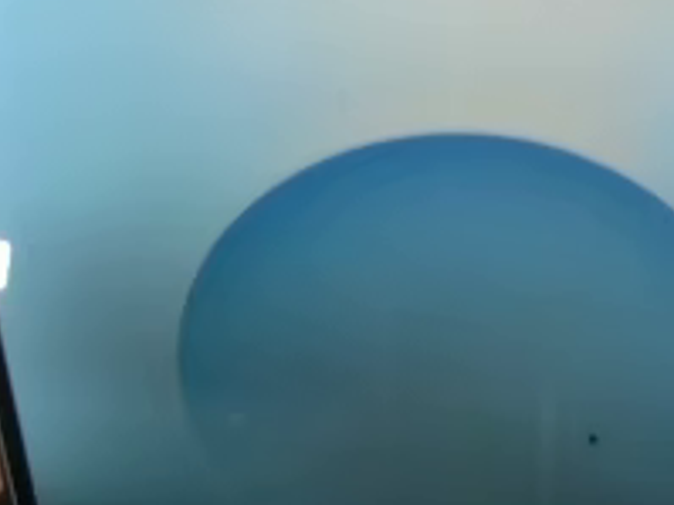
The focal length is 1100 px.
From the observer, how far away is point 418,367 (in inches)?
3.02

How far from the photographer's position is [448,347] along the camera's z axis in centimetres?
7.6

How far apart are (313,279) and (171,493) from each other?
22 mm

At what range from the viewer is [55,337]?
0.08 metres

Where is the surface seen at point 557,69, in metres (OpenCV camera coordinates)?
(0.013, -0.011, 0.064)

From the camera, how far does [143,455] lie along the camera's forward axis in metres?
0.08

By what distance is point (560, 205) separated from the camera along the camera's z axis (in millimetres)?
69

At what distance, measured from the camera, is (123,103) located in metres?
0.07

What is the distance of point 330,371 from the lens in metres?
0.08

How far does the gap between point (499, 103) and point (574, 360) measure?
2.0 centimetres

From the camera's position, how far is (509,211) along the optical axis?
0.07 metres

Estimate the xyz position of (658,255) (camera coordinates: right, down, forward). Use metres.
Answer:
(0.021, 0.000, 0.070)

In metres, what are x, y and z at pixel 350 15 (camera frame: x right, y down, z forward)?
(0.001, -0.014, 0.064)

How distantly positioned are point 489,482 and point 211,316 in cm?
2.4

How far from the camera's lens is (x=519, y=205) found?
0.228 ft

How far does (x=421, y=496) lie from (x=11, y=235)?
34mm
